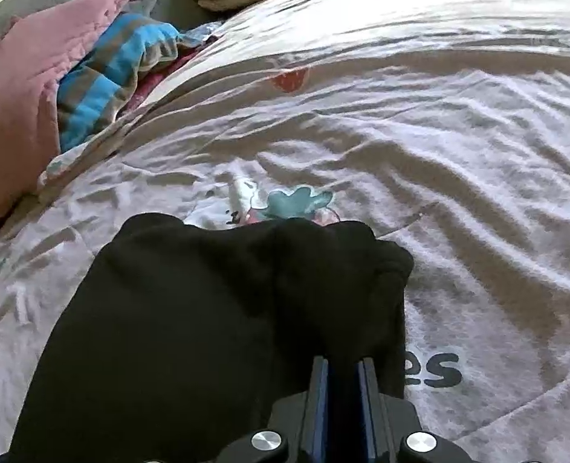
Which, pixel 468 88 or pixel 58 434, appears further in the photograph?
pixel 468 88

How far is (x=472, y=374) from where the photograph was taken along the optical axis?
5.28 inches

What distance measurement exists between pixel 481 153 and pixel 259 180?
0.569 ft

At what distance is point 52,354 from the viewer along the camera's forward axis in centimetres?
17.2

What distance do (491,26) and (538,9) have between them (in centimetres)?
14.8

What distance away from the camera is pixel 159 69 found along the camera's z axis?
32.99 inches

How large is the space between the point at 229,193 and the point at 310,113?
0.107m

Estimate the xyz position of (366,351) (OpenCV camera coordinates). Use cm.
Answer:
(2.7, 4.1, 11.9)

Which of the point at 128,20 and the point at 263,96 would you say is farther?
the point at 128,20

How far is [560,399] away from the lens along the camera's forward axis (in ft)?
0.348

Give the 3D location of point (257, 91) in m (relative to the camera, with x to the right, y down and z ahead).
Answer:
(-0.036, -0.168, 0.422)

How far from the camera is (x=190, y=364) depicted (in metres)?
0.138

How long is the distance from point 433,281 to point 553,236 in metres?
0.068

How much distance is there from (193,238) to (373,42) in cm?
36.8

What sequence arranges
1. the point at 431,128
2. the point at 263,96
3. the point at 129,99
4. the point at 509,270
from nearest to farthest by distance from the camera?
the point at 509,270
the point at 431,128
the point at 263,96
the point at 129,99

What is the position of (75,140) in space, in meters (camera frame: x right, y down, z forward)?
(-0.392, -0.176, 0.598)

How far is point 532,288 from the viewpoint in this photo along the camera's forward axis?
0.462ft

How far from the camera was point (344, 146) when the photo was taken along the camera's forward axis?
0.281m

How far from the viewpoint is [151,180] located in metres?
0.400

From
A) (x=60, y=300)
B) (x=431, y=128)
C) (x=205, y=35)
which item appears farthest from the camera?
(x=205, y=35)

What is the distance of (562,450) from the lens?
0.092 metres

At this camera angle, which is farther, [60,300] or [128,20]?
[128,20]

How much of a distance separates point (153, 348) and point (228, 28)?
1215mm
